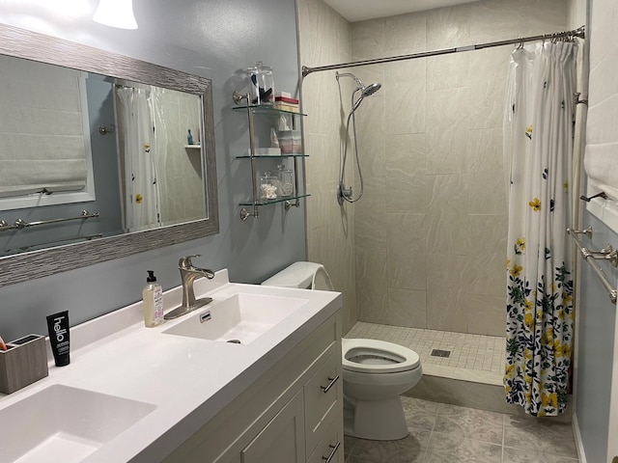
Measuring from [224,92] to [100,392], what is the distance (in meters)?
1.36

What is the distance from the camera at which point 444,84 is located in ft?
10.9

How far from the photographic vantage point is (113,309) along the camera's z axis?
154cm

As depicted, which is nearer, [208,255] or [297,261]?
[208,255]

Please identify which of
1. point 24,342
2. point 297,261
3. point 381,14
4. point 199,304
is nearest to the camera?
point 24,342

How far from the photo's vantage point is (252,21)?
2.25 meters

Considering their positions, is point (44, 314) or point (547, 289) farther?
point (547, 289)

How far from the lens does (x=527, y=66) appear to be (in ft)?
7.86

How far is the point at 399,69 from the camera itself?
3432 mm

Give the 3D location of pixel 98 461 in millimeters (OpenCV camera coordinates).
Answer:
(-370, 406, 852)

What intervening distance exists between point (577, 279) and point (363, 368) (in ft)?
3.74

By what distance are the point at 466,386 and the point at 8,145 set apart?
250cm

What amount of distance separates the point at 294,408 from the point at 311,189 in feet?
5.38

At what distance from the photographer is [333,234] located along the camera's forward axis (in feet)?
10.8

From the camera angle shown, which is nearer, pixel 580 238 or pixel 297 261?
pixel 580 238

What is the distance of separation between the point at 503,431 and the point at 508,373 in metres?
0.30

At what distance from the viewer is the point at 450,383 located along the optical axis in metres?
2.78

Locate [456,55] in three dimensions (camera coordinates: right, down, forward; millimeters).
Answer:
(991, -1186, 3256)

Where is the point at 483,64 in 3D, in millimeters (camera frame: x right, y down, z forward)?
(1153, -1108, 3199)

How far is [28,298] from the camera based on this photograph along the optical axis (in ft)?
4.18

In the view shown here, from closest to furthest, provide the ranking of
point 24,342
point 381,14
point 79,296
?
point 24,342 < point 79,296 < point 381,14

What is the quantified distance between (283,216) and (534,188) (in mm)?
1271

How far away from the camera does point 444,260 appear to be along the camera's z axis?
3.52 metres
